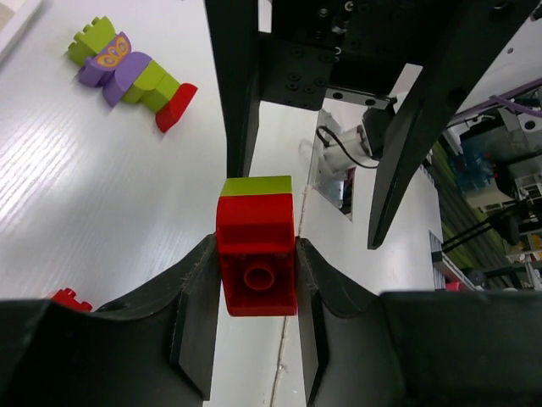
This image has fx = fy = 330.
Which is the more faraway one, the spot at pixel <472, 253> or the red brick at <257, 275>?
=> Farther: the spot at pixel <472, 253>
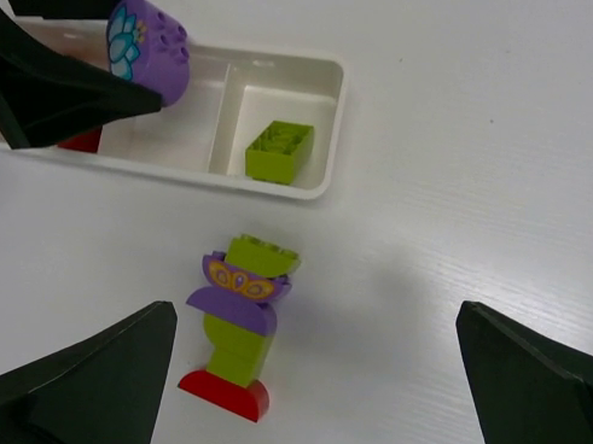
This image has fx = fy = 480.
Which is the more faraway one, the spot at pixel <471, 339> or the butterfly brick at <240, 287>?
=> Farther: the butterfly brick at <240, 287>
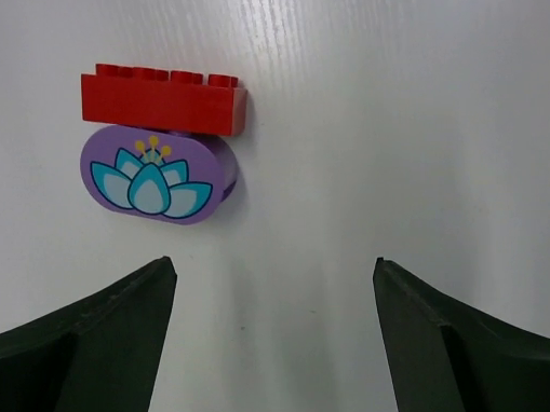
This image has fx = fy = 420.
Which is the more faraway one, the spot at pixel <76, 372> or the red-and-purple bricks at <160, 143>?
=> Farther: the red-and-purple bricks at <160, 143>
